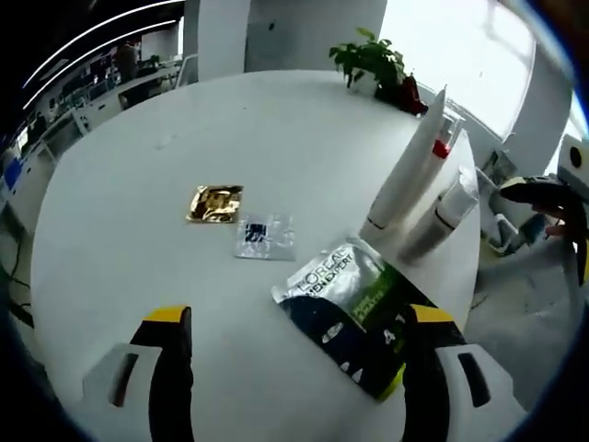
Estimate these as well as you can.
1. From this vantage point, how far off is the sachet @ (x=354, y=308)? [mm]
About 168 millimetres.
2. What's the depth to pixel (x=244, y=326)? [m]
Somewhere near 0.150 metres.
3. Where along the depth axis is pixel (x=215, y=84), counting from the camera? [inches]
Estimated at 25.1 inches.
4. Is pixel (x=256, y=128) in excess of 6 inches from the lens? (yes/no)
yes
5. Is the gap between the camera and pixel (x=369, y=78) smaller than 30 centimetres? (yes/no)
no
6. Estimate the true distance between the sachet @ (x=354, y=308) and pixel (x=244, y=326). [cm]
Approximately 10.4 centimetres.
